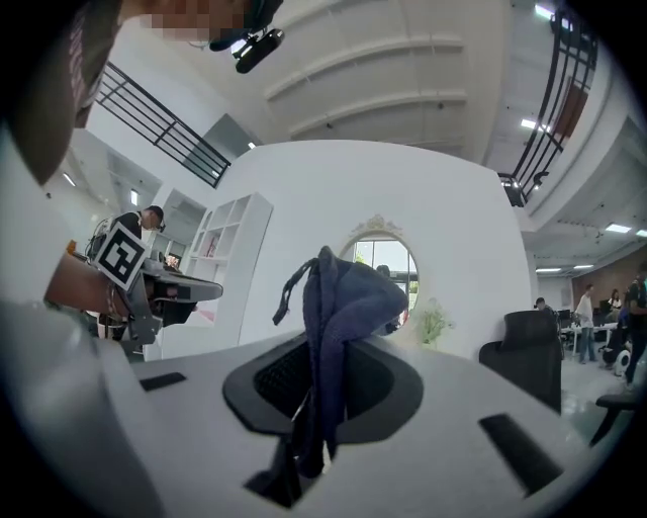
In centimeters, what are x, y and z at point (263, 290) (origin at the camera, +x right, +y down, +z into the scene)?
(-48.5, 28.9, 109.8)

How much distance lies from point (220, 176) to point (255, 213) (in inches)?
110.72

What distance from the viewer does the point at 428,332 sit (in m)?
0.509

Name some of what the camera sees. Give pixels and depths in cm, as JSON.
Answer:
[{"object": "dark blue cloth", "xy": [343, 298], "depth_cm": 9.6}]

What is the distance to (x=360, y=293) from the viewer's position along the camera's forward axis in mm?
96

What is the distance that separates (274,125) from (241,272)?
5433 mm

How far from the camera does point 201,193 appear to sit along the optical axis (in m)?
2.396

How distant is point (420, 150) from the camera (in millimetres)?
979

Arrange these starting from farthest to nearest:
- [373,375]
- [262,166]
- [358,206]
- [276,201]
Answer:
1. [262,166]
2. [276,201]
3. [358,206]
4. [373,375]

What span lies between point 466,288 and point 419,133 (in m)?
5.452

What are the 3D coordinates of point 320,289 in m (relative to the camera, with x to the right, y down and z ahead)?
(-0.004, 0.024, 0.100)

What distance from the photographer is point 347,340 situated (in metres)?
0.082

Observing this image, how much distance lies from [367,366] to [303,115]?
603.6 centimetres

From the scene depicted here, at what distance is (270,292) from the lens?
3.471ft

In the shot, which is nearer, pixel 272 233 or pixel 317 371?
pixel 317 371

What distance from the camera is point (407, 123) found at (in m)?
3.459

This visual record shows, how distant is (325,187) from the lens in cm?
120.2

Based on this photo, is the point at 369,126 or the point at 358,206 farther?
the point at 369,126
